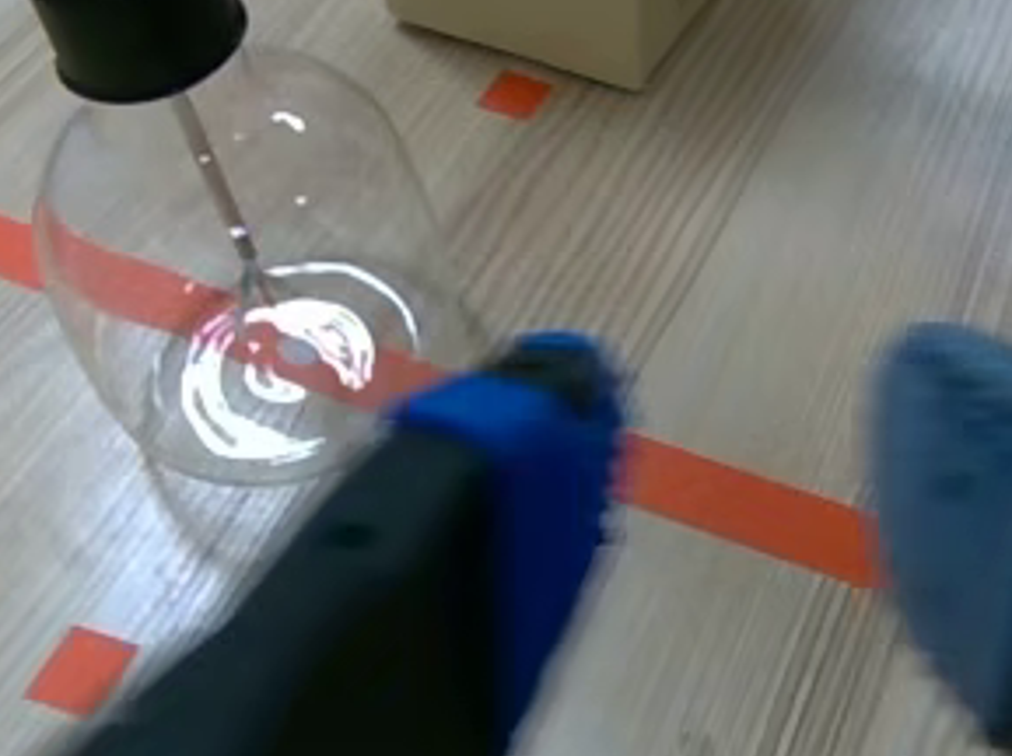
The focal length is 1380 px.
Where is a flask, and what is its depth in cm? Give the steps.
Position in the image: (243, 264)
Endpoints: (37, 222), (331, 66)
Apparent size = sqrt((331 - 37)^2 + (222 - 66)^2) = 333 px
True size: about 7.4 cm
Distance = focal length * true size / apparent size = 1380 * 7.4 / 333 = 30.7 cm
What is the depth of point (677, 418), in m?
0.356
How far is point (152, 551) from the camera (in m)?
0.340
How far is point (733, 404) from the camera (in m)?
0.358
